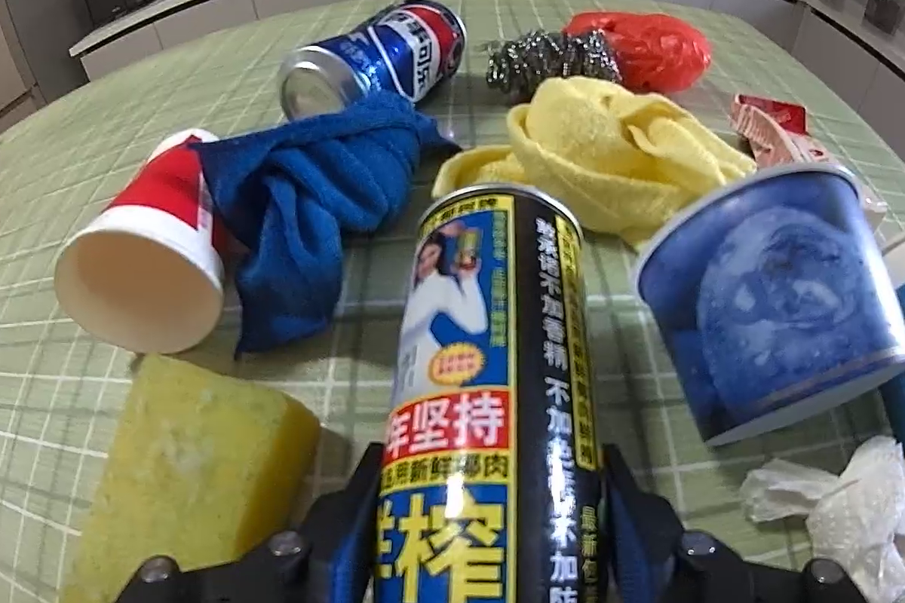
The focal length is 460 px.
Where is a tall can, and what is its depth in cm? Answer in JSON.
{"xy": [491, 519], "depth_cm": 7.7}
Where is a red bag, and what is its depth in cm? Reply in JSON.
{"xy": [662, 53], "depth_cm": 22.6}
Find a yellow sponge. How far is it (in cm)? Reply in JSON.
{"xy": [210, 457], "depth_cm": 10.5}
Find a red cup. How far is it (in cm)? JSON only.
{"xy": [139, 277], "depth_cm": 11.9}
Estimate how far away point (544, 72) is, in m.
0.218
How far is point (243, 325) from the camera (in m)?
0.145
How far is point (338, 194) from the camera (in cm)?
14.8
